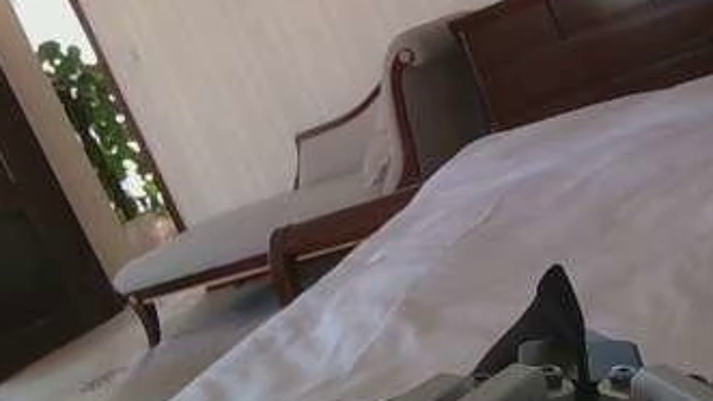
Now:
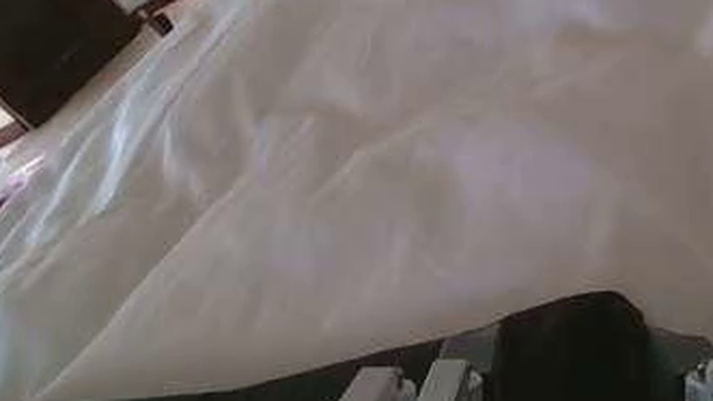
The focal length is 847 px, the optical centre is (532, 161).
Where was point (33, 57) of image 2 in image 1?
[7, 317]
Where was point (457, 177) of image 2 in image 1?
out of view
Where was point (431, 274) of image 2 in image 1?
out of view
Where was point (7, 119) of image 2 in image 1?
out of view
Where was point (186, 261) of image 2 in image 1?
out of view
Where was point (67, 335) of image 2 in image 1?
out of view
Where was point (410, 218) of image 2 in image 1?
out of view
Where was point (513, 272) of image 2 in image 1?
out of view
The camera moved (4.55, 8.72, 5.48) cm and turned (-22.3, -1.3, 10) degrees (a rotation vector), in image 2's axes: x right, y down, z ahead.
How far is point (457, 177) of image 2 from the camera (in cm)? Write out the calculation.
Match in image 1: out of view, so can't triangulate
Depth by eye ≈ 32.3 cm
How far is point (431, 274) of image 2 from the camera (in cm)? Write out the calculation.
Match in image 1: out of view, so can't triangulate
Depth by eye ≈ 28.8 cm
